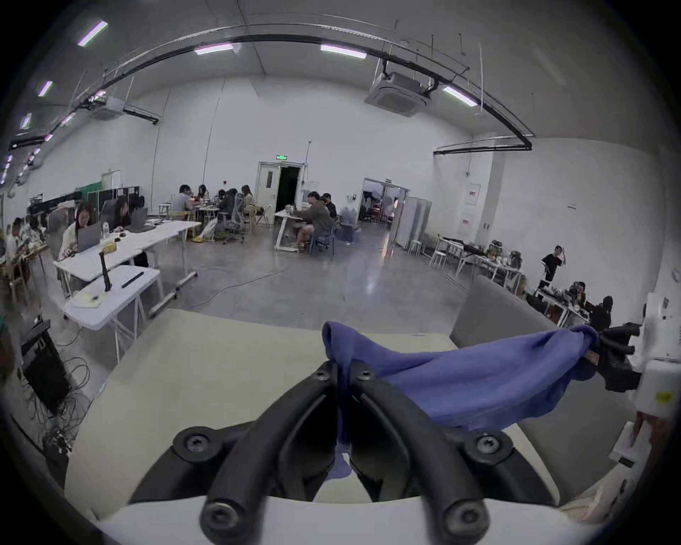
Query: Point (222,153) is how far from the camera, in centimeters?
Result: I'd say 514.9 cm.
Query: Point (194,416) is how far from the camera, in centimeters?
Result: I'd say 49.3 cm.
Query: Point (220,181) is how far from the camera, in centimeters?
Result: I'd say 551.3 cm.
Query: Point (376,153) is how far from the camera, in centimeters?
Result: I'd say 599.8 cm.
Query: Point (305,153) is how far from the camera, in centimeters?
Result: I'd say 568.0 cm.
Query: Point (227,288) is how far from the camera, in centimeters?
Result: I'd say 228.4 cm.
